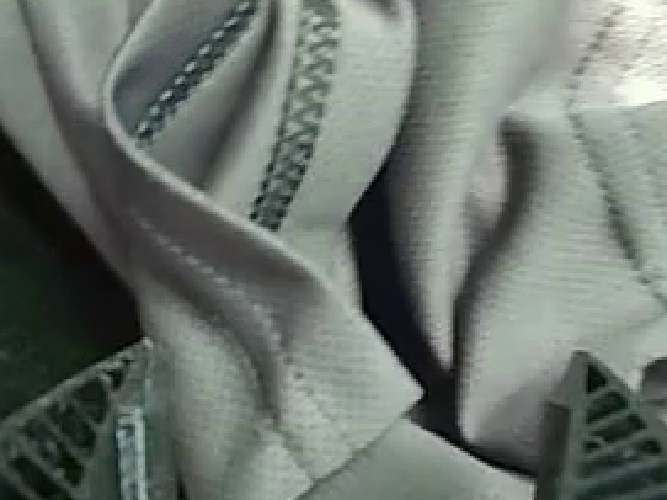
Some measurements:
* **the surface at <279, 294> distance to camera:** 16cm
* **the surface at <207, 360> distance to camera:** 16cm
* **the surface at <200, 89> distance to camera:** 16cm
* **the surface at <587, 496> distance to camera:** 11cm
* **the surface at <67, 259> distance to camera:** 20cm
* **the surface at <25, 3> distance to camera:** 17cm
